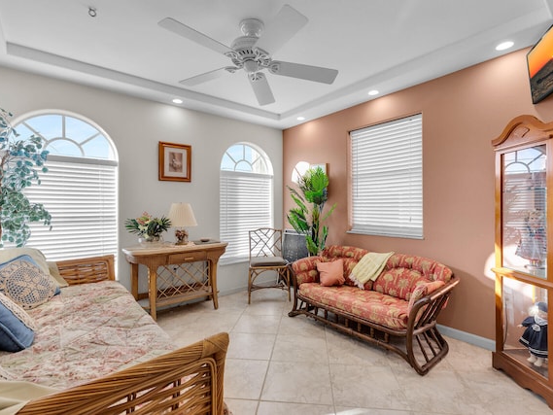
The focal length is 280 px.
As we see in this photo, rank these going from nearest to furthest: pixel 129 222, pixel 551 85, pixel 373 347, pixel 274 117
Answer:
pixel 551 85, pixel 373 347, pixel 129 222, pixel 274 117

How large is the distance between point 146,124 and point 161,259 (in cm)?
171

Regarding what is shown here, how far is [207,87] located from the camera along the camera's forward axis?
3405 mm

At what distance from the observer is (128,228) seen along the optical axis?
3358 mm

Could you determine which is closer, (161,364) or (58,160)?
(161,364)

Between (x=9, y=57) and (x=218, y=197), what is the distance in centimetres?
254

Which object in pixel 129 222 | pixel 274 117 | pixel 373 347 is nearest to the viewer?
pixel 373 347

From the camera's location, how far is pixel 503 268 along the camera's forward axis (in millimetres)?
2220

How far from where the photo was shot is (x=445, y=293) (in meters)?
2.42

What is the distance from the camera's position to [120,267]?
3.39 meters

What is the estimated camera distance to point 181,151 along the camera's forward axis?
3.83 meters

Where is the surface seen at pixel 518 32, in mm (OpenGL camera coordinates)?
(1896, 1370, -2161)

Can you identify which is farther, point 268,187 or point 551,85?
point 268,187

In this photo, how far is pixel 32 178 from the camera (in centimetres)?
255

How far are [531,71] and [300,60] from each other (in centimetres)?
194

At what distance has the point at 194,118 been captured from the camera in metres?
3.96

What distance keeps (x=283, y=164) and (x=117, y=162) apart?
2.56 meters

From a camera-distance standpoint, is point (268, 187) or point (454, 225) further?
point (268, 187)

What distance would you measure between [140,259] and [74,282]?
0.61 meters

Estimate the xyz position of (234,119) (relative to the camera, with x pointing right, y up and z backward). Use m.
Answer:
(-0.64, 1.36, -4.33)

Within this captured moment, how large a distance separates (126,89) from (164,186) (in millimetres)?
1193

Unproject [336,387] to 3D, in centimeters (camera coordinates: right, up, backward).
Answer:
(45, -133, -207)

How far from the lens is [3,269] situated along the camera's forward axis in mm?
2079
